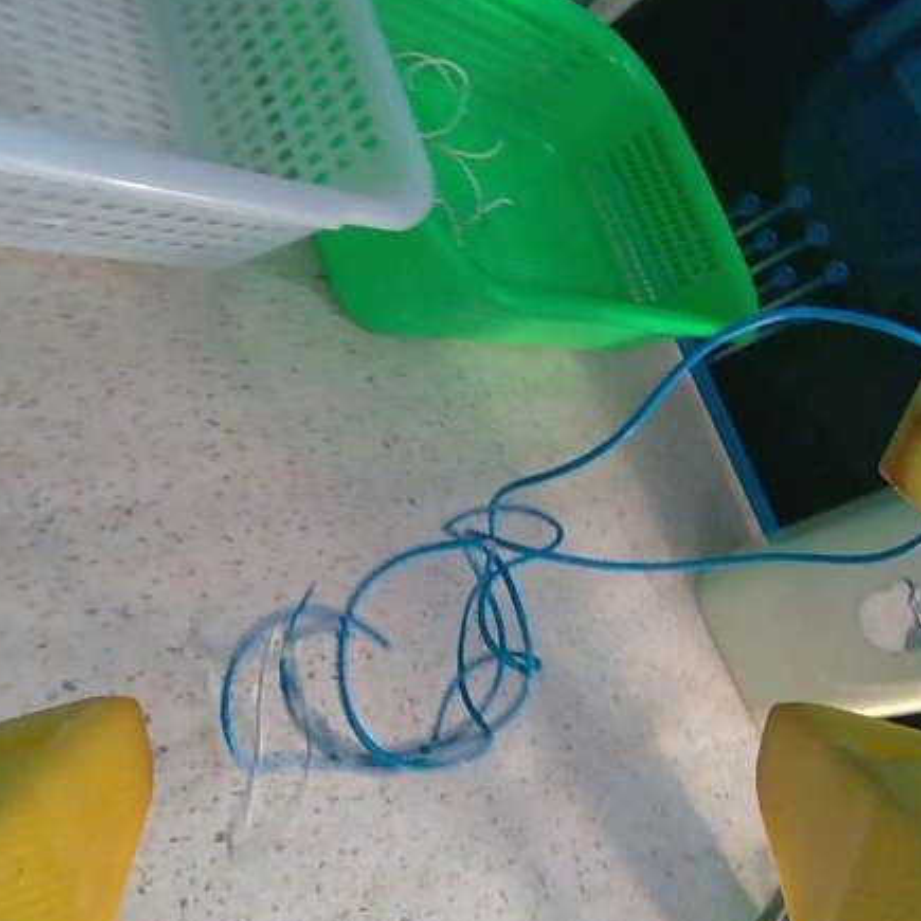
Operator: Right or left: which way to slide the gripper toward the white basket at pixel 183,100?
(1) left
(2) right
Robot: 1
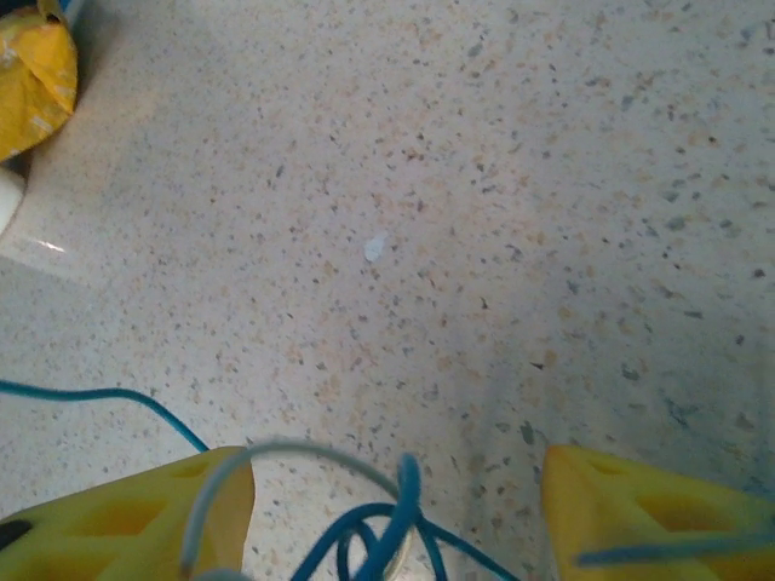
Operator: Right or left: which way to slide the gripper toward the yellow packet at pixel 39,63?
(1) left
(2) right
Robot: 1
